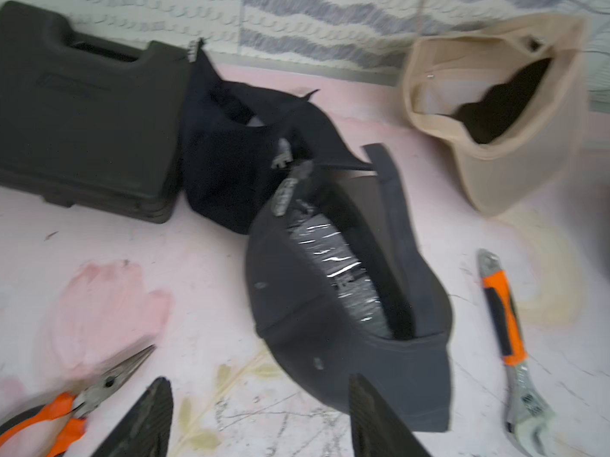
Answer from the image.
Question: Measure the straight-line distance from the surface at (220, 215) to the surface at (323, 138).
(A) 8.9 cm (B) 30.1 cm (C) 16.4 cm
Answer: C

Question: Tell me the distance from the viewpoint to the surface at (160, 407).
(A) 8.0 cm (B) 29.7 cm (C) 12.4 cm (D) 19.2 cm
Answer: A

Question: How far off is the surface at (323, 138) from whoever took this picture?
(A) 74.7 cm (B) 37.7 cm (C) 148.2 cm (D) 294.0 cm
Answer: B

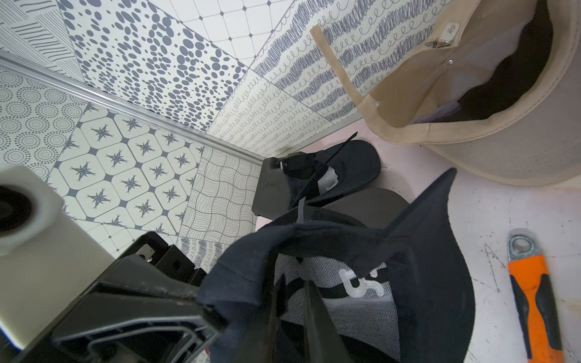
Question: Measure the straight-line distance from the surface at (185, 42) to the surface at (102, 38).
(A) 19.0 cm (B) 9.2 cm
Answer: A

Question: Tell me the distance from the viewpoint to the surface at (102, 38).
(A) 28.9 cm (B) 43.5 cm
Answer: B

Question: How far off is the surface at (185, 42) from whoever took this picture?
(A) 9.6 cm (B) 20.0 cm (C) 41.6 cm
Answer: C

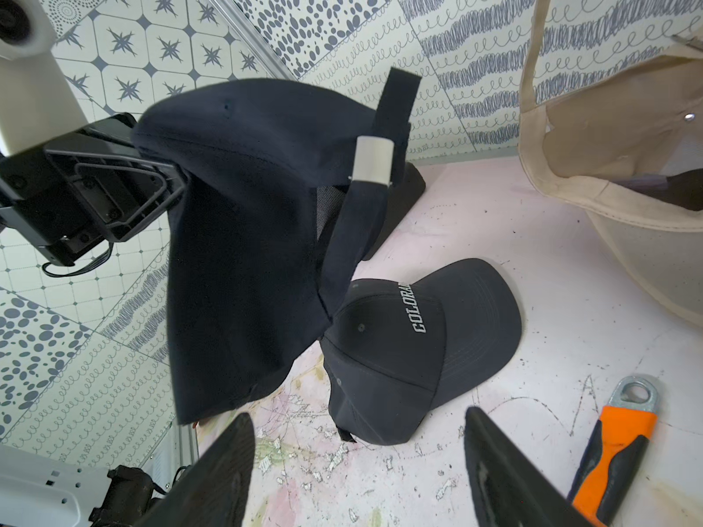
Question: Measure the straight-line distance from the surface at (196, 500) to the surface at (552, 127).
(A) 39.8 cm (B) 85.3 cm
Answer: A

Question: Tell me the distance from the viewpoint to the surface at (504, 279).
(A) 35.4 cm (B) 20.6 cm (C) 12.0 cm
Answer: A

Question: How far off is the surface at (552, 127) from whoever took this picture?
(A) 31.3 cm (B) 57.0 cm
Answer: A

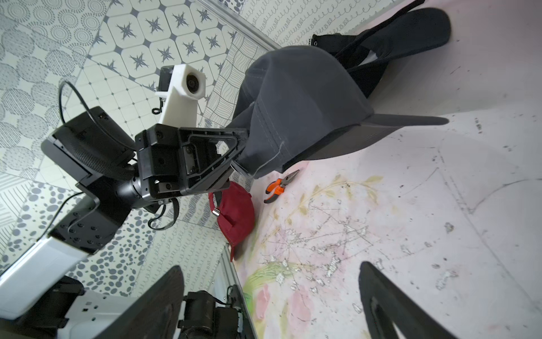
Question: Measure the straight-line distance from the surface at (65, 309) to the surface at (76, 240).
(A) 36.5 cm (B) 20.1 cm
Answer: B

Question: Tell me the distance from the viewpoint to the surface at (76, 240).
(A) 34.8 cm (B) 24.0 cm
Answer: B

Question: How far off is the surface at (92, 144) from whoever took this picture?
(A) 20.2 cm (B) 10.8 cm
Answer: A

